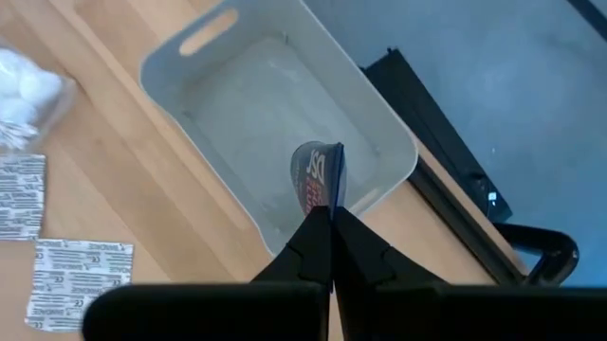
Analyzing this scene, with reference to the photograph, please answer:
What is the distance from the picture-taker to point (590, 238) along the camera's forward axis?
1.172 m

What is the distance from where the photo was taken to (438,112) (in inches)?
26.51

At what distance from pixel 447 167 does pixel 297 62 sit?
1.598 ft

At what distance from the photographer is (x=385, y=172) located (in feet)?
0.888

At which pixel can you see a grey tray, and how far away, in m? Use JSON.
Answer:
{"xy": [274, 123], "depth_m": 0.309}

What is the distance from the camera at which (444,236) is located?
0.307m

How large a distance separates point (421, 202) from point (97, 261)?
1.059 feet

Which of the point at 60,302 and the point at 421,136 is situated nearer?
the point at 60,302

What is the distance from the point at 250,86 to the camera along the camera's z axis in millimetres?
310

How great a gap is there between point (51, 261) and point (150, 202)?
10.9 cm

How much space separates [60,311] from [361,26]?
1.215m

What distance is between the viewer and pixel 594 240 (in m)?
1.172

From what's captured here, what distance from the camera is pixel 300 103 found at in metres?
0.310

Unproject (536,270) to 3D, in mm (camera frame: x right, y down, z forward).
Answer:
(217, 93, 281)

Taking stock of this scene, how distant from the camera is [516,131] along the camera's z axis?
3.862ft

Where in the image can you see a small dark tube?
(317,177)

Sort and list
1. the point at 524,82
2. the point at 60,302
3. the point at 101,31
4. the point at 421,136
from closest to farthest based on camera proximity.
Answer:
the point at 60,302 < the point at 101,31 < the point at 421,136 < the point at 524,82

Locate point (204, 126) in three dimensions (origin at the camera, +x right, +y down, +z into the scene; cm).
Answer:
(-9.6, -4.3, 30.6)

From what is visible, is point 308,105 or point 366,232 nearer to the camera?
point 366,232
